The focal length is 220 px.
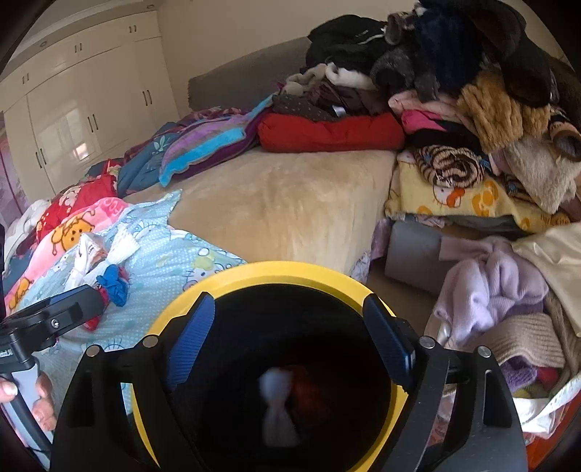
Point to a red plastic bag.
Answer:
[309, 389]

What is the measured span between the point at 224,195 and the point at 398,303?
0.628m

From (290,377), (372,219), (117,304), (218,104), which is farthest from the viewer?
(218,104)

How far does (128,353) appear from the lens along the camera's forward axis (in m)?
0.061

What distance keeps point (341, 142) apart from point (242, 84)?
1.303 metres

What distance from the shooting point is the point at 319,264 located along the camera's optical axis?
0.445m

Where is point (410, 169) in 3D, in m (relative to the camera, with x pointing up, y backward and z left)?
(0.209, -0.577, -0.367)

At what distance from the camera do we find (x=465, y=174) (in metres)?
0.433

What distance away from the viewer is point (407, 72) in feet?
1.471

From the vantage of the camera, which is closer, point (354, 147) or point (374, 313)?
point (374, 313)

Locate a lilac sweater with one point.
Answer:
(490, 287)

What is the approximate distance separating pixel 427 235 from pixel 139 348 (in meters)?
0.696

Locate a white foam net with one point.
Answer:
[278, 399]

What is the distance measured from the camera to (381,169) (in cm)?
61.6

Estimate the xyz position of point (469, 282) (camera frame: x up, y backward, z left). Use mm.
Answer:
(-76, -286, -312)

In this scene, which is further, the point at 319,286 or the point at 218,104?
the point at 218,104

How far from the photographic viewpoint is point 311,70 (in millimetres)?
658

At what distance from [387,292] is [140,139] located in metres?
3.100

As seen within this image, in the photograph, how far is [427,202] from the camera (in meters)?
0.545

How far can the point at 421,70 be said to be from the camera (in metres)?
0.414
